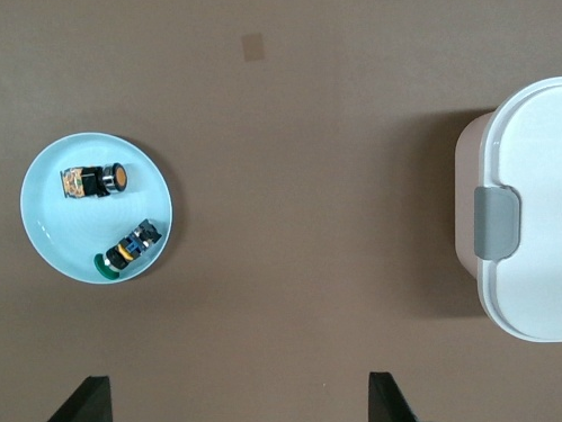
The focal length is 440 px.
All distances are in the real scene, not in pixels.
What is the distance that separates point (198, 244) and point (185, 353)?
150 mm

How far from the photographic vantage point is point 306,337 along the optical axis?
56.3 cm

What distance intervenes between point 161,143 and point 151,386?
0.323m

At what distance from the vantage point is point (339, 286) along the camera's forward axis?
551 millimetres

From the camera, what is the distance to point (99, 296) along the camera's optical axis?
1.821 ft

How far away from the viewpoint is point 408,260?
545 mm

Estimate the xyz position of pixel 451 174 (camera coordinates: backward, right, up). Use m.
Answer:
(-0.527, 0.203, 0.043)

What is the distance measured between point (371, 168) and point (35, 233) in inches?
16.50

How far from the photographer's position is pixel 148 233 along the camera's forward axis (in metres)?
0.513

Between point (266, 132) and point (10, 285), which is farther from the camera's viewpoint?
point (10, 285)

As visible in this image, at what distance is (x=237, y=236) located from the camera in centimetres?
54.1

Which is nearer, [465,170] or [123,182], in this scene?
[465,170]

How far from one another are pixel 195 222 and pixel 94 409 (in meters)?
0.410

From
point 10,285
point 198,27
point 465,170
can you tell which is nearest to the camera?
point 465,170

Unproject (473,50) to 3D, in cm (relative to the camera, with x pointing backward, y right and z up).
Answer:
(-50.2, 21.9, 18.4)

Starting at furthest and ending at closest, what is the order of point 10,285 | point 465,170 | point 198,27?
1. point 10,285
2. point 198,27
3. point 465,170

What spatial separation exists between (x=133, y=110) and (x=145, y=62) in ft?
0.190

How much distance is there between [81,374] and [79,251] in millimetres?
172

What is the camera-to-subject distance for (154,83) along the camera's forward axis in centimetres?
51.0

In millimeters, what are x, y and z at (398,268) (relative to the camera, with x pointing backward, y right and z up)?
(-547, 146, -72)

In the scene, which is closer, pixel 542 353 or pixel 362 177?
pixel 362 177

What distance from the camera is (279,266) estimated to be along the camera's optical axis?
54.7cm

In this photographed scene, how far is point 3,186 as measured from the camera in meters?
0.532
